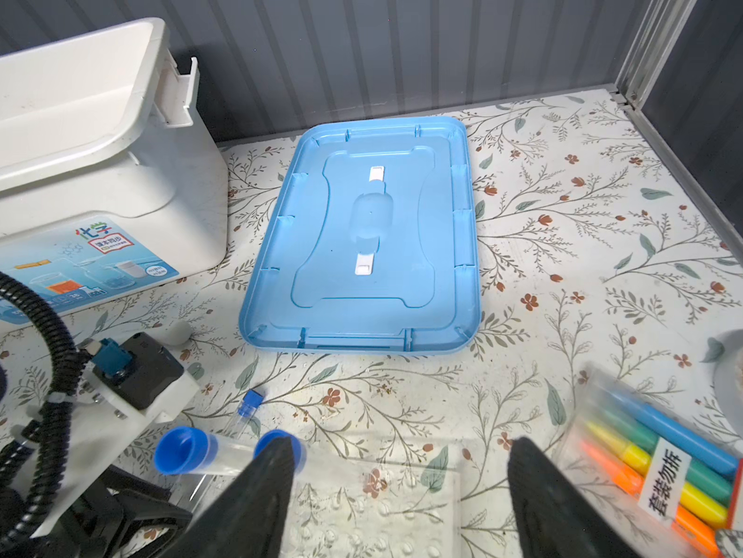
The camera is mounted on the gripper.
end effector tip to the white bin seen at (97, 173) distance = 30.4 cm
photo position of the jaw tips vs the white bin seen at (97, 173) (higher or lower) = lower
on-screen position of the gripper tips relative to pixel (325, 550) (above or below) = above
